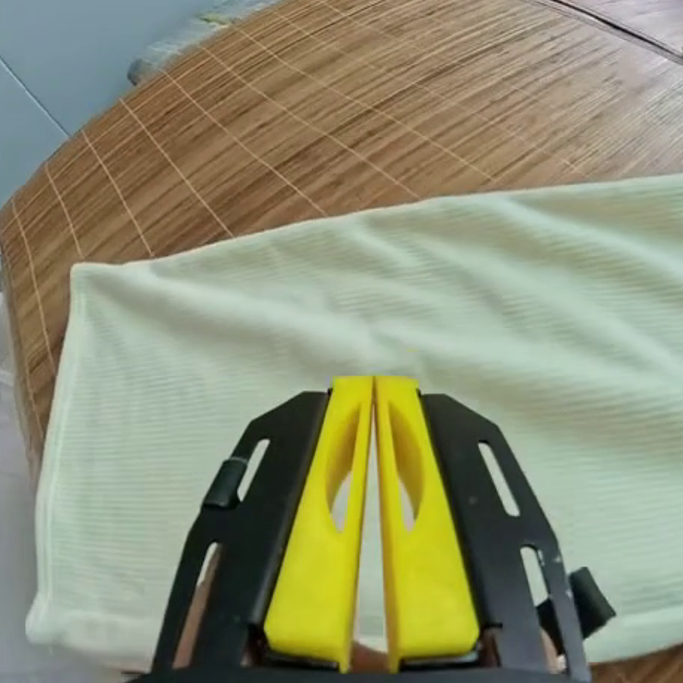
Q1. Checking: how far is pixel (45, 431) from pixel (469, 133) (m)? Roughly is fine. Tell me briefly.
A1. Just about 0.54m.

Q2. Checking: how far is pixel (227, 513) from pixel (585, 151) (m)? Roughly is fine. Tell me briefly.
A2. Just about 0.44m.

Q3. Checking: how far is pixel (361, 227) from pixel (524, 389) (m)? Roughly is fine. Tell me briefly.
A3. Just about 0.19m.

